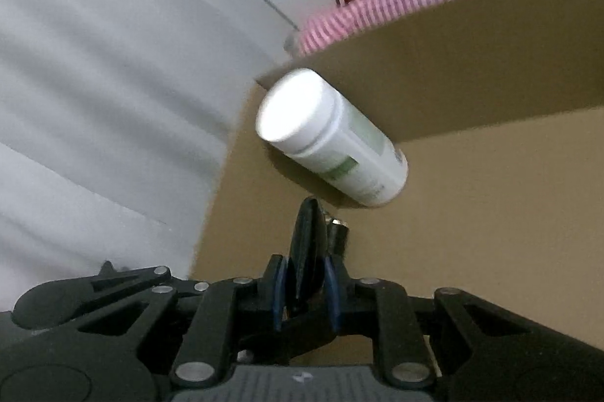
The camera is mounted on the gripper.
need width of the white bottle seen at (327,138)
5.2 cm
Which sits closer to the camera, the white curtain seen at (52,51) or the white bottle seen at (327,138), in this frame?
The white bottle, I think.
What's the distance from my viewpoint to the fob seen at (308,232)?
About 14.0 cm from the camera.
Whats the length of the white bottle seen at (327,138)
12.0 cm end to end.
